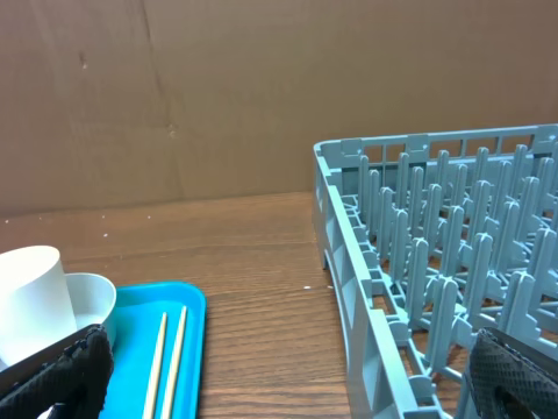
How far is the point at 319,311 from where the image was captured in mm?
374

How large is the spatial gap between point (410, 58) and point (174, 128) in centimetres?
37.2

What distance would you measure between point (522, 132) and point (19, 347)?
63.7cm

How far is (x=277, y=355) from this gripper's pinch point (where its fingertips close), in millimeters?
250

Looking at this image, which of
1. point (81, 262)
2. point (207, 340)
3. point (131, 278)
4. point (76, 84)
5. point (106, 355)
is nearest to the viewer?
point (106, 355)

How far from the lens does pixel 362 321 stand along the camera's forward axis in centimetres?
23.5

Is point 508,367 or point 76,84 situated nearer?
point 508,367

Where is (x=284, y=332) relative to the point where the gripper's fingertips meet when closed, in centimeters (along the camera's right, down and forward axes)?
(0.3, 8.0, 25.7)

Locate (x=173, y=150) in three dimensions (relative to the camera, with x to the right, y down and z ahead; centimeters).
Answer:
(-16.7, -9.4, 60.5)

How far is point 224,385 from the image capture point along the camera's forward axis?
304mm

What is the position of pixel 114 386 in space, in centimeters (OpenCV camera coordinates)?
(-13.4, 14.5, 31.0)

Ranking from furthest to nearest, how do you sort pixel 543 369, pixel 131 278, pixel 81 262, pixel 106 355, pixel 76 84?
1. pixel 76 84
2. pixel 81 262
3. pixel 131 278
4. pixel 106 355
5. pixel 543 369

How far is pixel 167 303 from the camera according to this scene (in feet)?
1.289

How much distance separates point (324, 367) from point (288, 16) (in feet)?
1.479

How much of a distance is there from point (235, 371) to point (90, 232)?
367 millimetres

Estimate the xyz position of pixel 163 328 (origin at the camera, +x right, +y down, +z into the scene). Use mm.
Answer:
(-108, 112, 356)

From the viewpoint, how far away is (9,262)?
33.4 cm

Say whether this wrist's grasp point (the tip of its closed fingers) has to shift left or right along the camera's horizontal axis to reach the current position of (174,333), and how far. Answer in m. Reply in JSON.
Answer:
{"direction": "left", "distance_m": 0.099}

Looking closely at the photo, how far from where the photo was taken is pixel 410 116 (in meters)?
0.590

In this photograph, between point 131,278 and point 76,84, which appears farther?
point 76,84

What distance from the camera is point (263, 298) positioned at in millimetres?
400

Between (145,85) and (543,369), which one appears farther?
(145,85)

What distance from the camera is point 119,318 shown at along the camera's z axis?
15.14 inches

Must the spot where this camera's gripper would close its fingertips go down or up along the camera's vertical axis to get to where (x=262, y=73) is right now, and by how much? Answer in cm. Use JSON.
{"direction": "up", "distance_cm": 23.4}

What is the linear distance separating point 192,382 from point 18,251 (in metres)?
0.201

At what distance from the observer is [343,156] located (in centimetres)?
53.8

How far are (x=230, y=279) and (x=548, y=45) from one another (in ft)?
1.876
